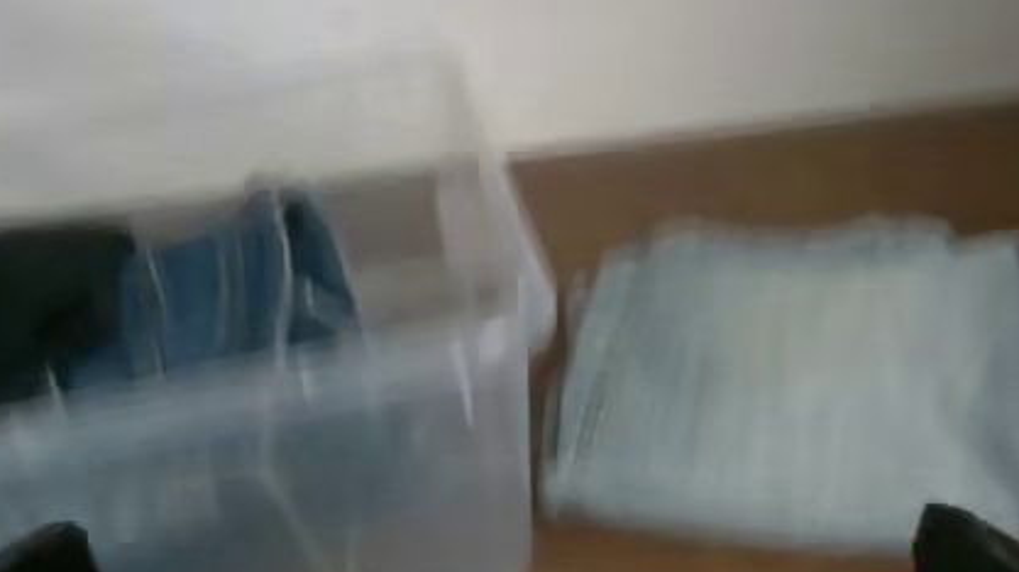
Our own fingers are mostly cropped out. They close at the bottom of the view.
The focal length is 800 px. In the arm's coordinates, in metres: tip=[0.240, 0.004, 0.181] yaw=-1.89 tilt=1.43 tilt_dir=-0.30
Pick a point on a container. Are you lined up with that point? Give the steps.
Container: pixel (292, 495)
Going straight down, the gripper lands: below the image
Offset right in the image ≈ -0.074 m
Offset up in the image ≈ 0.115 m
Image right, in the arm's axes = (cos(yaw), sin(yaw)) = (cos(-1.89), sin(-1.89)) = (-0.314, -0.949)
Image up, in the arm's axes = (-sin(yaw), cos(yaw)) = (0.949, -0.314)
Move = offset right · image right + offset up · image up = -0.074 · (-0.314, -0.949) + 0.115 · (0.949, -0.314) = (0.132, 0.034) m
Goal = tip + move = (0.240, 0.004) + (0.132, 0.034) = (0.372, 0.038) m
Distance to move = √(0.132² + 0.034²) = 0.136 m
Lined up (within 0.02 m)? 0.136 ≥ 0.02, so no
